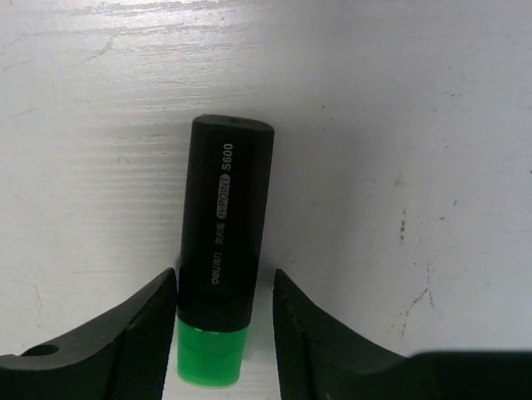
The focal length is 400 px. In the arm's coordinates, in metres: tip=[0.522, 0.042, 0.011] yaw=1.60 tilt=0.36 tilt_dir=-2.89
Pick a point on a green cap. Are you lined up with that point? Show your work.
Green cap: at (210, 356)
Going straight down, the gripper lands at: (223, 277)
Gap right in the image ≈ -0.002 m
Gap up in the image ≈ -0.018 m
Image right, in the arm's axes = (cos(yaw), sin(yaw)) = (cos(1.60), sin(1.60)) = (-0.029, 1.000)
Image up, in the arm's axes = (-sin(yaw), cos(yaw)) = (-1.000, -0.029)
Move = gap right × image right + gap up × image up = -0.002 × (-0.029, 1.000) + (-0.018) × (-1.000, -0.029) = (0.018, -0.001) m
New position = tip + move = (0.522, 0.042) + (0.018, -0.001) = (0.540, 0.041) m
Length of the move = √(0.018² + (-0.001)²) = 0.018 m
Lined up (within 0.02 m)? 0.018 < 0.02, so yes
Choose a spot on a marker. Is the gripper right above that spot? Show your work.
Marker: at (230, 154)
Going straight down, the gripper lands at: (223, 277)
Gap right in the image ≈ 0.005 m
Gap up in the image ≈ 0.052 m
Image right, in the arm's axes = (cos(yaw), sin(yaw)) = (cos(1.60), sin(1.60)) = (-0.029, 1.000)
Image up, in the arm's axes = (-sin(yaw), cos(yaw)) = (-1.000, -0.029)
Move = gap right × image right + gap up × image up = 0.005 × (-0.029, 1.000) + 0.052 × (-1.000, -0.029) = (-0.052, 0.003) m
New position = tip + move = (0.522, 0.042) + (-0.052, 0.003) = (0.470, 0.045) m
Length of the move = √((-0.052)² + 0.003²) = 0.052 m
Lined up (within 0.02 m)? 0.052 ≥ 0.02, so no
